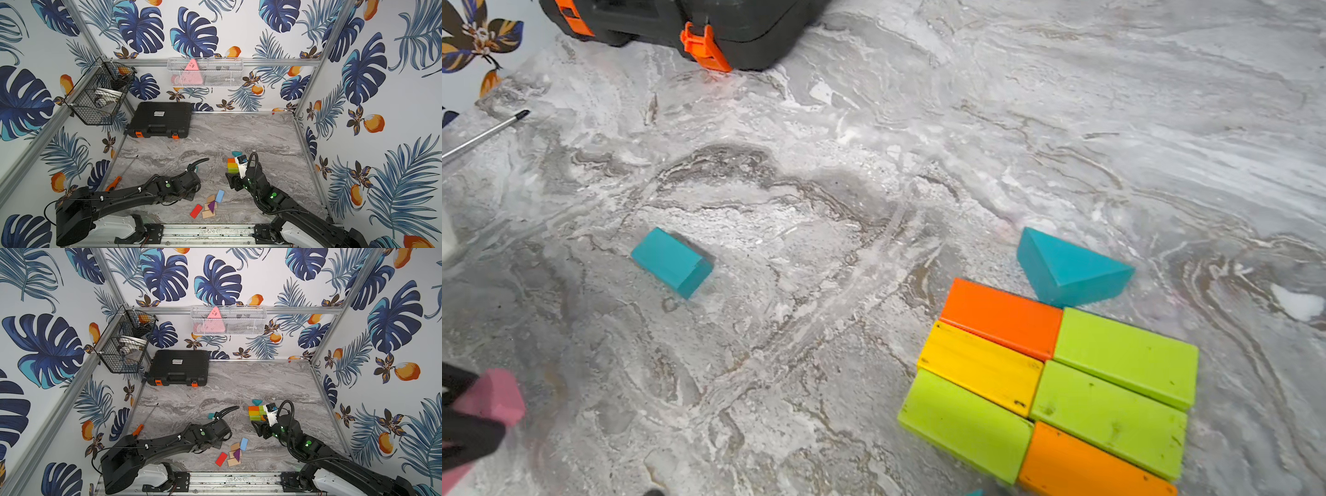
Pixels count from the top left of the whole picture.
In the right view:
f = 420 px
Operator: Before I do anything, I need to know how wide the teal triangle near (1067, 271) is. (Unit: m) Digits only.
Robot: 0.034
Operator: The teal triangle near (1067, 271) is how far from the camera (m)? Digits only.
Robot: 0.231
